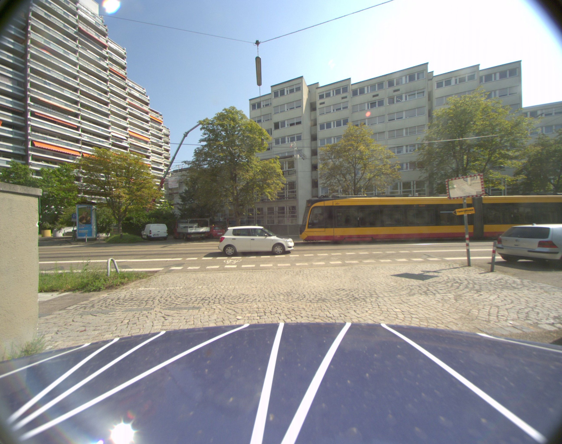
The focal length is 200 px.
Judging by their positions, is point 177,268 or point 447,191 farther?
point 177,268

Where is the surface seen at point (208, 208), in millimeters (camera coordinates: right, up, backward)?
(-9585, 2035, -25505)

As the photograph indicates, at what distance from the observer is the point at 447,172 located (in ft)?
86.2

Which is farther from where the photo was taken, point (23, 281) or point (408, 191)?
point (408, 191)

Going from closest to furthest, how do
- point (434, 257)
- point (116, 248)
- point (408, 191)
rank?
point (434, 257)
point (116, 248)
point (408, 191)

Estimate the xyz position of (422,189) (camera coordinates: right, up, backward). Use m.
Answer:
(19.73, 4.88, -27.76)

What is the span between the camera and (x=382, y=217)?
16.4 metres

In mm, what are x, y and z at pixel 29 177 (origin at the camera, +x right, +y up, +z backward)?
(-39673, 7307, -30990)

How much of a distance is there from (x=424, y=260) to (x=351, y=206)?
615 centimetres

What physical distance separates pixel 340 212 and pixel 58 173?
154ft

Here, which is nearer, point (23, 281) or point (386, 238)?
point (23, 281)

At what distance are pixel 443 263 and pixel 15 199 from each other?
147 feet

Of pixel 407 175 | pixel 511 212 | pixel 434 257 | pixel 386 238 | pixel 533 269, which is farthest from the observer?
pixel 407 175

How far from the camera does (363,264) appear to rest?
8.41m

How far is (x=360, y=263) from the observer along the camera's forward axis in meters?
8.58

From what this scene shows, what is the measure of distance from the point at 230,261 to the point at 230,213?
29.7 m

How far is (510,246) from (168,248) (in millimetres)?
18251

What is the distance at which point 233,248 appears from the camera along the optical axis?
32.5ft

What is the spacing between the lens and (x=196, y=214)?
25.4 metres

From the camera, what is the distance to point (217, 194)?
2296cm

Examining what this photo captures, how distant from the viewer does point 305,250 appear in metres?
12.2

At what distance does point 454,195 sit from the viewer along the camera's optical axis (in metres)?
6.71

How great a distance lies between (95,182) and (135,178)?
3.36m
